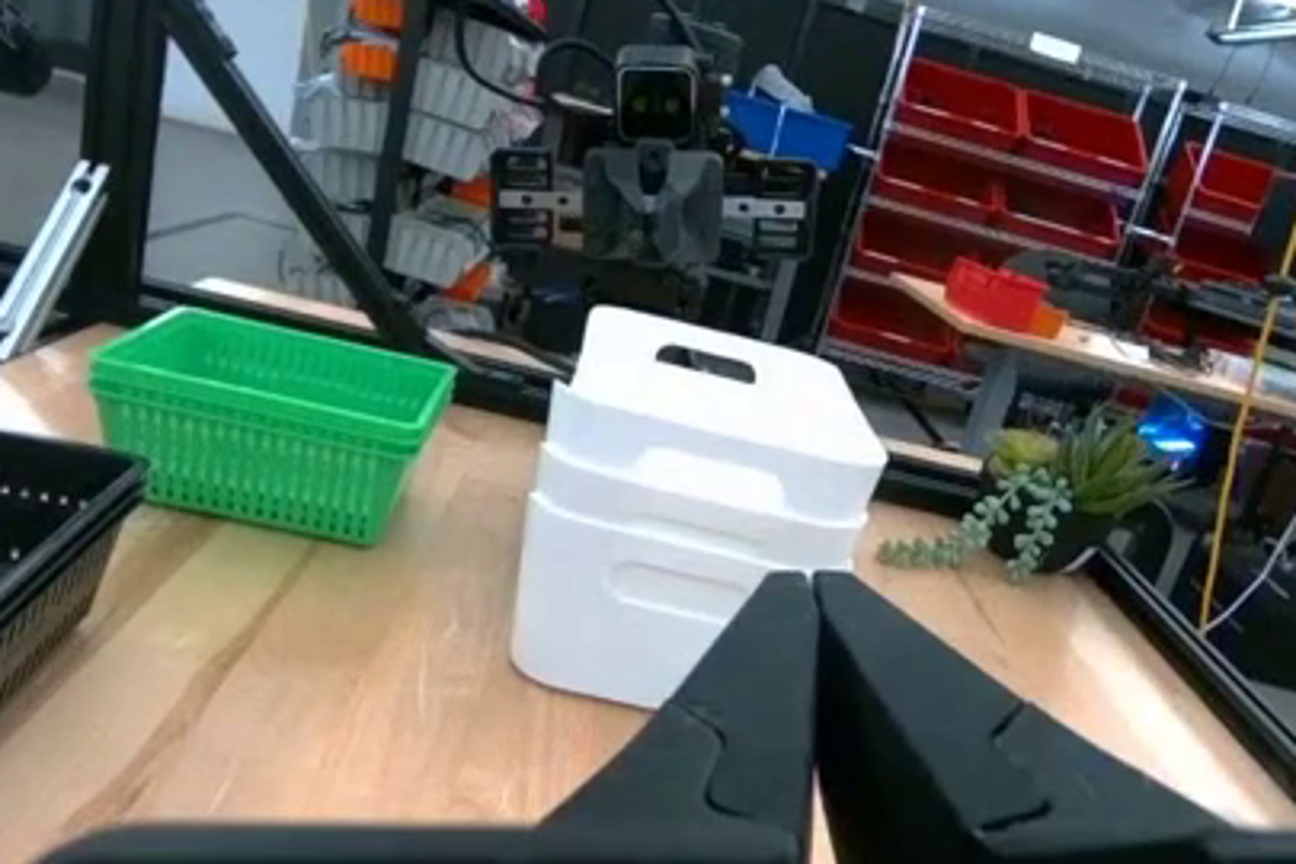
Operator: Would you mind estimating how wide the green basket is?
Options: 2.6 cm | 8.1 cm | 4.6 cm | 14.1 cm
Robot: 14.1 cm
